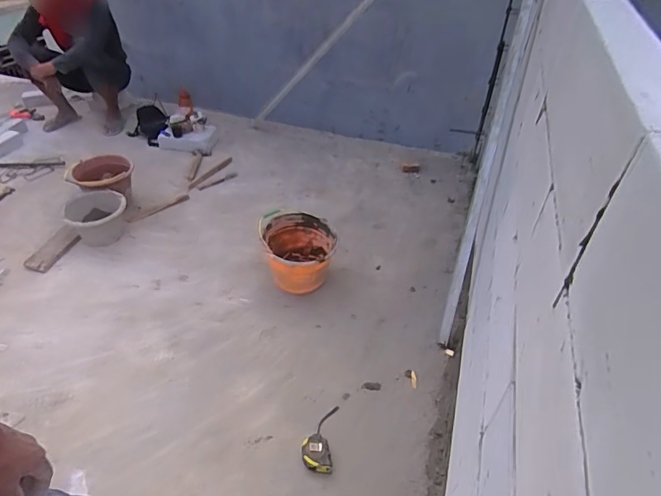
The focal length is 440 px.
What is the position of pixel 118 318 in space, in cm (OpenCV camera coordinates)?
(-75.2, 25.1, 151.3)

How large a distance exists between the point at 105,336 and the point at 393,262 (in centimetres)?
108.4

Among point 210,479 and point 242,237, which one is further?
point 242,237

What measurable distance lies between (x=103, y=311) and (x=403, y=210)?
1.292 m

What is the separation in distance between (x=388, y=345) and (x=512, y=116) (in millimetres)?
791

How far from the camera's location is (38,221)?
188.1cm

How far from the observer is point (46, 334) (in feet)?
4.804

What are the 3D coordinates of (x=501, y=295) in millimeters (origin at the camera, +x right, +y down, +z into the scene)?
(356, 100, 959)

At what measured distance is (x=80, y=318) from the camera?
151.9 centimetres

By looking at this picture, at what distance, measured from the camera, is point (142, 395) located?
1.297 meters

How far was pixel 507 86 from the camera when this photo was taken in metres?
1.304

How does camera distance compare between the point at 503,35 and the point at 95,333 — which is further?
the point at 503,35

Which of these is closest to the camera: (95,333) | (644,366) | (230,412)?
(644,366)

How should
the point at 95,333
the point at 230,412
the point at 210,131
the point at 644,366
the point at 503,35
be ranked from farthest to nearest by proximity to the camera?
1. the point at 210,131
2. the point at 503,35
3. the point at 95,333
4. the point at 230,412
5. the point at 644,366

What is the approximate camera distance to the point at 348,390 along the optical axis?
4.408 feet

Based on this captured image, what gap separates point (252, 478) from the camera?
3.800 ft

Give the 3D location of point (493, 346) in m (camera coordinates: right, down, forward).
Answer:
(0.354, 0.216, 0.998)

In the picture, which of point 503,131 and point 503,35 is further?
point 503,35

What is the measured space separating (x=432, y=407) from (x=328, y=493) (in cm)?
38.9

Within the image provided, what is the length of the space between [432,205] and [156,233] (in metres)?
1.211

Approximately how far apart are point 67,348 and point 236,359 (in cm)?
57.4

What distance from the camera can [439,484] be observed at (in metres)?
1.165

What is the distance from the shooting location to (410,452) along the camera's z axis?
1221mm
